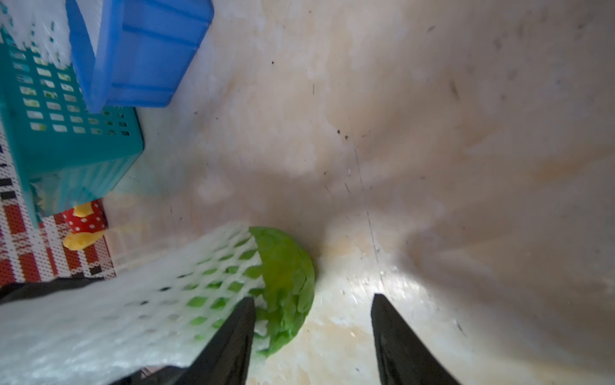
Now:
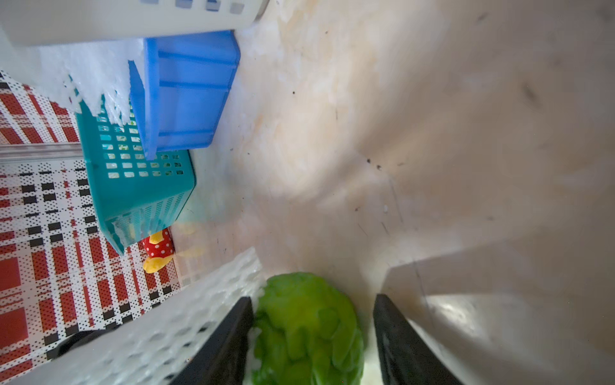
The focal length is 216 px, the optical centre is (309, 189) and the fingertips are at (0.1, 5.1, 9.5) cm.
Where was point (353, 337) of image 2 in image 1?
[312, 287]
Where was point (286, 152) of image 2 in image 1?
[260, 119]
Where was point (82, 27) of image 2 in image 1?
out of view
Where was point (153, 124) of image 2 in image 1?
[107, 72]
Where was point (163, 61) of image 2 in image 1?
[129, 2]
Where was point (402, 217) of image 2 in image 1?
[362, 179]
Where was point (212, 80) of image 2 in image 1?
[180, 34]
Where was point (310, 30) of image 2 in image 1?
[294, 6]
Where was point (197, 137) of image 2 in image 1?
[154, 95]
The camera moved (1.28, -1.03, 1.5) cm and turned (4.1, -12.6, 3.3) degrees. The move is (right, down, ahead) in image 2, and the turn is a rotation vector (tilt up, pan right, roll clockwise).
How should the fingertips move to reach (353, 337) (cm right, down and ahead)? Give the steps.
Match in image 1: (312, 287)
Lens distortion: small, but non-square pixels can throw off triangulation
Depth ≈ 10.1 cm
Right of the camera ≈ 2.1 cm
Down from the camera ≈ 6.5 cm
Offset = (right, down, depth) - fingertips = (2.1, 6.5, 10.1) - (0.1, 5.1, 9.5) = (2.0, 1.4, 0.6) cm
Would the fingertips close on that exact spot? maybe
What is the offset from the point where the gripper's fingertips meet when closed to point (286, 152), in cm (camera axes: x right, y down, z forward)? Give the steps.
Match in image 1: (260, 119)
Lens distortion: small
Corrected for the turn = (260, 119) rotated by (-4.1, 12.6, -3.3) degrees = (305, 139)
Parallax in x = 305 - 286 = 19 px
Pixels from centre = 305 - 309 = -4 px
Depth = (focal length * move right - pixels from centre * move ahead) / parallax = (216 * 1.28 - (-4) * 1.5) / 19 = (276.48 - (-6)) / 19 = 282.48 / 19 = 14.9 cm
Right of the camera = (x - centre x) * depth / focal length = (286 - 309) * 14.9 / 216 = -1.6 cm
Down from the camera = (y - centre y) * depth / focal length = (152 - 189) * 14.9 / 216 = -2.6 cm
Offset = (right, down, depth) - fingertips = (-1.6, -2.6, 14.9) - (0.1, 5.1, 9.5) = (-1.7, -7.7, 5.4) cm
Would the fingertips close on that exact spot? no
